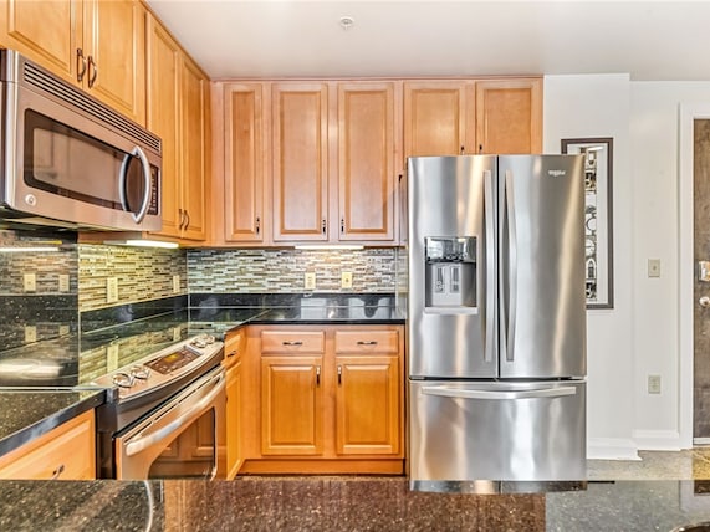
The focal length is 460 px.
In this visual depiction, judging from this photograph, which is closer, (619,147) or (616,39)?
(616,39)

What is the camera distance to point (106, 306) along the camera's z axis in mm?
2273

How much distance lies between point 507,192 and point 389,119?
98cm

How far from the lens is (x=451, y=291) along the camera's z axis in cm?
227

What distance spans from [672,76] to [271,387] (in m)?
3.06

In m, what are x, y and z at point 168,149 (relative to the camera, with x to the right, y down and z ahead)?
(-0.92, -0.58, 2.28)

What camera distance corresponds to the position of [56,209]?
1.31 metres

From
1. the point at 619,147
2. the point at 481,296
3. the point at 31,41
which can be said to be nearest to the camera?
the point at 31,41

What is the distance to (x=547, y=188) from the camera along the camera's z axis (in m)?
2.18

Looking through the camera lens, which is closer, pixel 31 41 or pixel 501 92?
pixel 31 41

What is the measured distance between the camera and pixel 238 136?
2.83 m

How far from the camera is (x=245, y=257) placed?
314cm

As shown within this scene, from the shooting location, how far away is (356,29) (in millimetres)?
2180

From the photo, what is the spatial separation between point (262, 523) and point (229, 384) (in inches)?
73.9

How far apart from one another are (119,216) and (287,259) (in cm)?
156

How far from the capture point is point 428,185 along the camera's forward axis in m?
2.22

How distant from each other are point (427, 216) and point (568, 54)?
123cm

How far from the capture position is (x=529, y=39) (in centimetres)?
229

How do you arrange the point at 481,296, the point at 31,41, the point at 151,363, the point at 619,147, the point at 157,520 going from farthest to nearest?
the point at 619,147
the point at 481,296
the point at 151,363
the point at 31,41
the point at 157,520

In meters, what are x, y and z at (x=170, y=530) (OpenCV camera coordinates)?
(-0.20, 0.28, 0.49)

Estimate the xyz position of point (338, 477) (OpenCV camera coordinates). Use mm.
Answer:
(-87, 1144, 2478)

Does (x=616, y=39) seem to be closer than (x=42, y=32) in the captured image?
No

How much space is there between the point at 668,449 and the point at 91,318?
11.3ft
